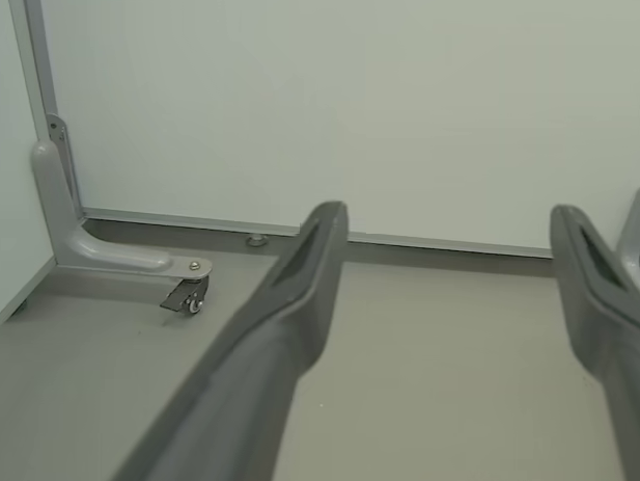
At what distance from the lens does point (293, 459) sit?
25.59 inches

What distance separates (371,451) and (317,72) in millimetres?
523

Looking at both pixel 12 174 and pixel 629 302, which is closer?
pixel 629 302

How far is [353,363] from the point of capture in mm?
766

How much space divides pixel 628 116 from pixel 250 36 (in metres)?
0.597

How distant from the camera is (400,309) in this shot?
856mm

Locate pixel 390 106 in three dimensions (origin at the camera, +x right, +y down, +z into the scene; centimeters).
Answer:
(10.7, -20.6, 76.1)

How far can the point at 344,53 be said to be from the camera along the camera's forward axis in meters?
0.725

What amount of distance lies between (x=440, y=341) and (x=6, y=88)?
66.2 centimetres

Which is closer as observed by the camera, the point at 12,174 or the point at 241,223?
the point at 12,174

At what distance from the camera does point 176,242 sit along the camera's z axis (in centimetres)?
98.5

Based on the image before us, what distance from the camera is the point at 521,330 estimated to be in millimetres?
814

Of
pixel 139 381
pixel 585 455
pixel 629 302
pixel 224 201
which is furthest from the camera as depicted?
pixel 224 201

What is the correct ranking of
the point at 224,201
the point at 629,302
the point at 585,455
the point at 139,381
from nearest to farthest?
the point at 629,302 → the point at 585,455 → the point at 139,381 → the point at 224,201

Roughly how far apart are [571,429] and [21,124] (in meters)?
0.817

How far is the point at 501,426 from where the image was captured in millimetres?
672

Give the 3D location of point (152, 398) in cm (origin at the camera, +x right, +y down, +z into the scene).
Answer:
(-20.7, 20.0, 72.2)

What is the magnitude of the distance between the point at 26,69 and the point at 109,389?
414 millimetres

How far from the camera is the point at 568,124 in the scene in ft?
2.431

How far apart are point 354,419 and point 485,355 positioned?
0.760 feet

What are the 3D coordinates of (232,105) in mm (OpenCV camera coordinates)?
(-128, -205, 792)

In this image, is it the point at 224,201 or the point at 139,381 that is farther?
the point at 224,201

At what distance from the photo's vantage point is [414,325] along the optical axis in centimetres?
82.8
